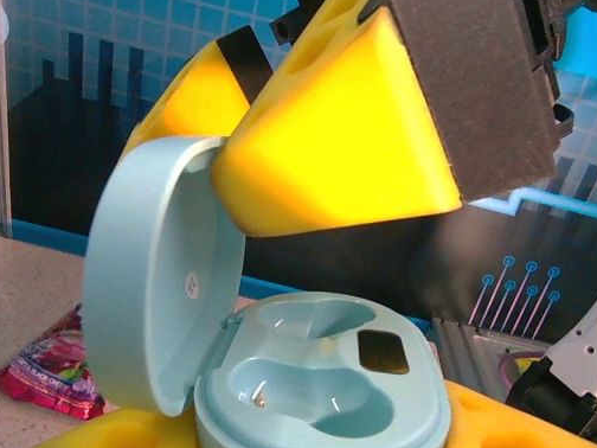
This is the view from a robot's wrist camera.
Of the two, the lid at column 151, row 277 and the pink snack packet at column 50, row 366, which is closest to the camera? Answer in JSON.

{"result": "lid"}

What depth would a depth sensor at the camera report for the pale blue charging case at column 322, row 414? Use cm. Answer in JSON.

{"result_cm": 6.8}

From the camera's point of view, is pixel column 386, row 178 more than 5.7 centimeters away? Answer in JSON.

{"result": true}

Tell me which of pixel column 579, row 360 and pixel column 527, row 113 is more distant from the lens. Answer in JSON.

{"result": "pixel column 579, row 360"}

